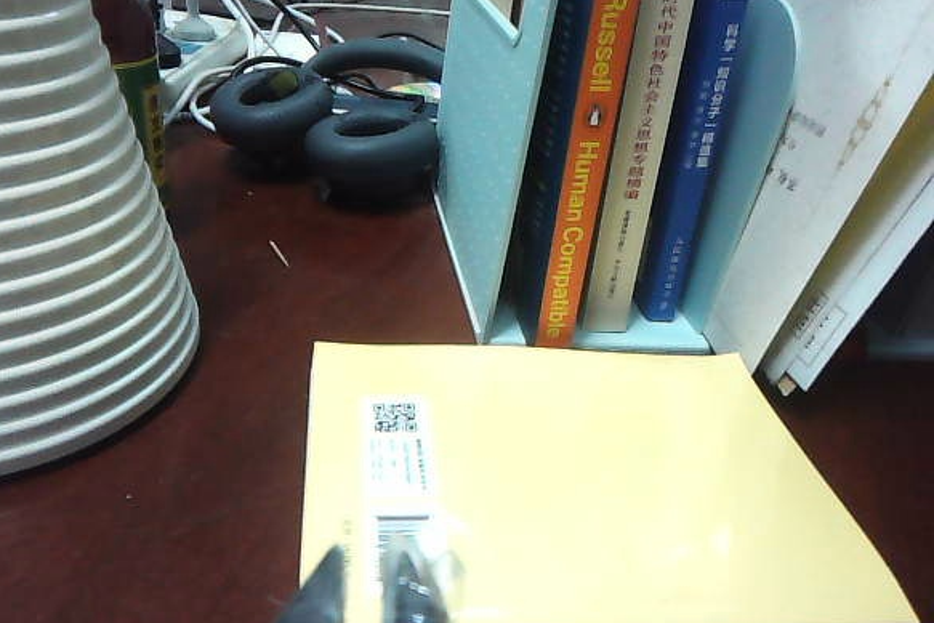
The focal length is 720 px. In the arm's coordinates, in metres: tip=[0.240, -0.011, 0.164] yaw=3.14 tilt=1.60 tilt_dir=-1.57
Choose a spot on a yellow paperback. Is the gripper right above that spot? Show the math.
Yellow paperback: at (599, 497)
Where the gripper would land: below the picture
Error right in the picture ≈ 0.070 m
Error up in the picture ≈ 0.126 m
Picture right, in the arm's axes = (cos(yaw), sin(yaw)) = (cos(3.14), sin(3.14)) = (-1.000, 0.002)
Picture up, in the arm's axes = (-sin(yaw), cos(yaw)) = (-0.002, -1.000)
Move = error right × picture right + error up × picture up = 0.070 × (-1.000, 0.002) + 0.126 × (-0.002, -1.000) = (-0.070, -0.126) m
Goal = tip + move = (0.240, -0.011) + (-0.070, -0.126) = (0.170, -0.137) m
Length of the move = √((-0.070)² + (-0.126)²) = 0.144 m
Lined up (within 0.02 m)? 0.144 ≥ 0.02, so no
